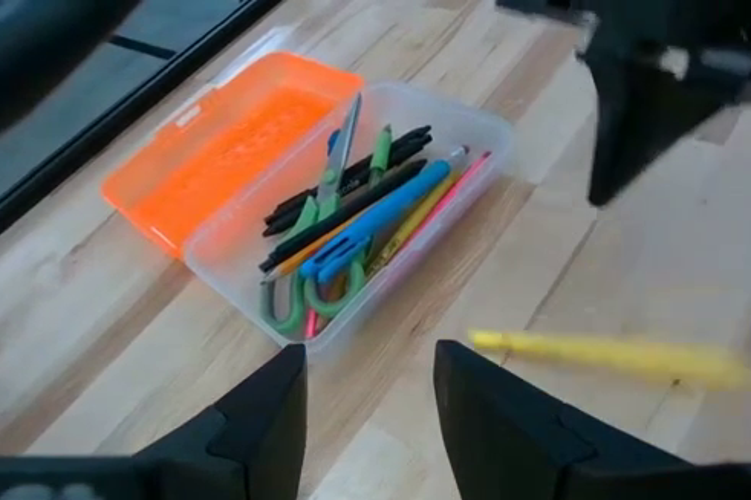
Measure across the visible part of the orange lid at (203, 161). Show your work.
Actual size ≈ 21.6 cm
Edges: (135, 224), (313, 61)
Size in the image = √((313 - 135)² + (224 - 61)²) = 241 px
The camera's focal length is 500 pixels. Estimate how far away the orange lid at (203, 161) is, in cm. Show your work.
Depth = focal length × actual size / size in the image = 500 × 21.6 / 241 = 44.8 cm
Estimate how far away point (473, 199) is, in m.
0.34
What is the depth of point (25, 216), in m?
0.48
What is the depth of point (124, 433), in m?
0.31
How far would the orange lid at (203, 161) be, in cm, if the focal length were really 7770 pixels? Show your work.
Depth = focal length × actual size / size in the image = 7770 × 21.6 / 241 = 696.4 cm
